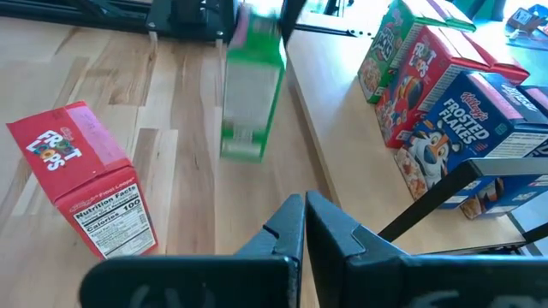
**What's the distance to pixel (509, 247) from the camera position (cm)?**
around 28.6 centimetres

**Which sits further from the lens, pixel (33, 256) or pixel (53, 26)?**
pixel (53, 26)

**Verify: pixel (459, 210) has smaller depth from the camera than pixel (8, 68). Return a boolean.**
true

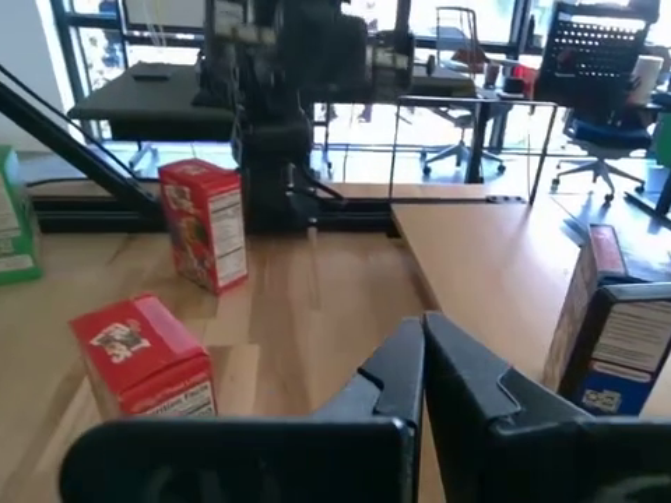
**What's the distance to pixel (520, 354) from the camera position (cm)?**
around 33.9 centimetres

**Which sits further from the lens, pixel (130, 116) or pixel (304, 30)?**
pixel (130, 116)

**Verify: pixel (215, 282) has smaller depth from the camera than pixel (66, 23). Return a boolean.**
true

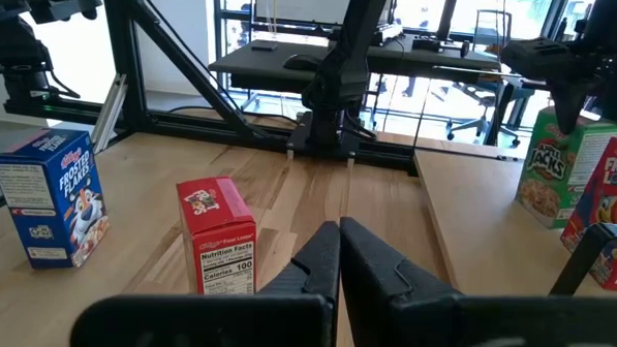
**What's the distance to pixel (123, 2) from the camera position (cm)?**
around 53.7 centimetres

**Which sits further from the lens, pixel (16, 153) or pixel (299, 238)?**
pixel (299, 238)

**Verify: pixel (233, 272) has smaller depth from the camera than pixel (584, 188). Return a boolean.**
true

